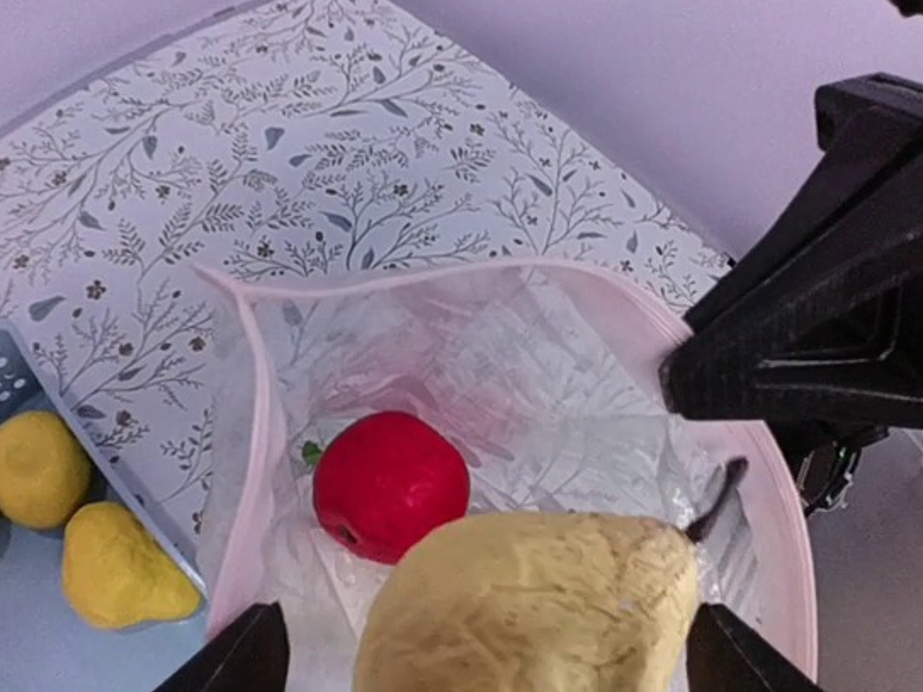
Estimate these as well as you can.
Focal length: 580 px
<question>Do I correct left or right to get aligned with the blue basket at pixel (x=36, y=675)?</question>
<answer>Left</answer>
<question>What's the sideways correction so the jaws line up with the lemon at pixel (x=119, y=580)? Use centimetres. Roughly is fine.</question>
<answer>20 centimetres left</answer>
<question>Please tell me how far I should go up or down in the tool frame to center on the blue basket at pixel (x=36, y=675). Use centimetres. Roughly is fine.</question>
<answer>21 centimetres down</answer>
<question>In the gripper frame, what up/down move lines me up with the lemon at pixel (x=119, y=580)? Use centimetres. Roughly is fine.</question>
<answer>14 centimetres down</answer>
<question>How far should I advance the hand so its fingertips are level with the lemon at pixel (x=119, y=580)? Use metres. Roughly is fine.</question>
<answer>0.11 metres</answer>
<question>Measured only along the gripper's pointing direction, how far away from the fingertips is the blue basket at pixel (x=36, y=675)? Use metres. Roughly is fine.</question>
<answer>0.07 metres</answer>
